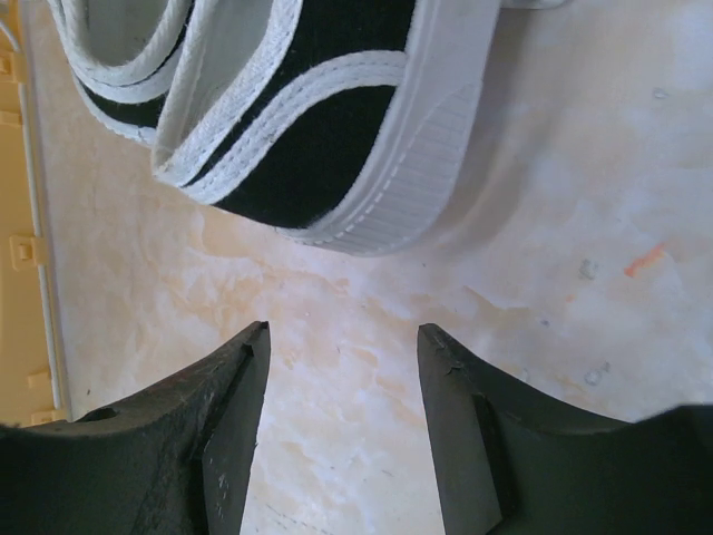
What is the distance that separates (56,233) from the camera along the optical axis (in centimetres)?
31.1

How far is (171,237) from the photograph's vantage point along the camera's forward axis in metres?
0.26

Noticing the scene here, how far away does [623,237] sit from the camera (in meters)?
0.15

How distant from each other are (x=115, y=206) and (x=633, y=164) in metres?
0.28

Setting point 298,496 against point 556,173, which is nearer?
point 556,173

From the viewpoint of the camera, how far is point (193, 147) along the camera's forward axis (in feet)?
0.37

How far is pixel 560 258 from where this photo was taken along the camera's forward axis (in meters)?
0.16

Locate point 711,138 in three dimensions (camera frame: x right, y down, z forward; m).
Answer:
(0.112, -0.042, 0.136)

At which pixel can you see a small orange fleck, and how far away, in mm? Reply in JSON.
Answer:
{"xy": [646, 260], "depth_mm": 148}

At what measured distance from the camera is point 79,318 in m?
0.31

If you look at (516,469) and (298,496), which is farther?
(298,496)

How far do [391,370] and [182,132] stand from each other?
0.422 feet

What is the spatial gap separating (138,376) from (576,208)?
270 mm

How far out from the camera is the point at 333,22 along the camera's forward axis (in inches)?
4.17

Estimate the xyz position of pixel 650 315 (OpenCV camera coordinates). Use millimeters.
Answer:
(101, 15, 149)

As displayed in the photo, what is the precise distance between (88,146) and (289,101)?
238 mm

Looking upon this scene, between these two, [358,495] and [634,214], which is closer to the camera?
[634,214]

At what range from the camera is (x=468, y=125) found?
13.8 cm
